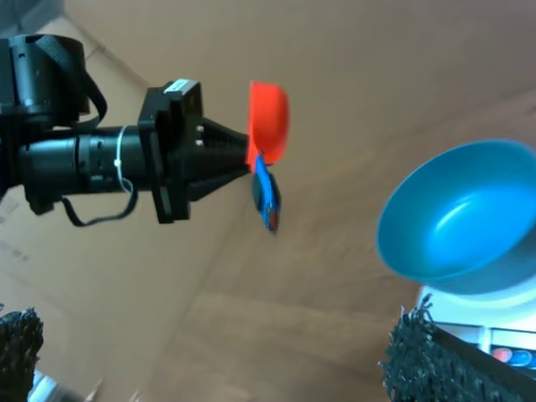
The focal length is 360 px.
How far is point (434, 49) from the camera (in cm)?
52.8
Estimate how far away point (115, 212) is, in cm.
95.5
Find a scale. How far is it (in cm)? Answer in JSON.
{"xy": [518, 322], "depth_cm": 31.8}
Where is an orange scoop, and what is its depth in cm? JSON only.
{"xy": [268, 124], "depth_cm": 22.8}
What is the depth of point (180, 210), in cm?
28.9
